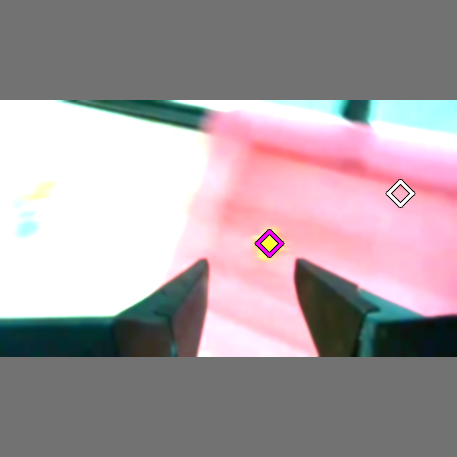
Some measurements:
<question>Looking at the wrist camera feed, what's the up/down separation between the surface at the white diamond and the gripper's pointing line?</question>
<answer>Up 0.6in</answer>
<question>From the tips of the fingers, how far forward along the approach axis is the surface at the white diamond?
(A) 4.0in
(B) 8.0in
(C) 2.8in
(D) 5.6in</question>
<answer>(A) 4.0in</answer>
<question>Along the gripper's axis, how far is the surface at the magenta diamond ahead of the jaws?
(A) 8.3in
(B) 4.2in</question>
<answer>(B) 4.2in</answer>
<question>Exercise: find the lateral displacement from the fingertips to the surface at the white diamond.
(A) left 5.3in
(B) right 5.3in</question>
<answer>(B) right 5.3in</answer>
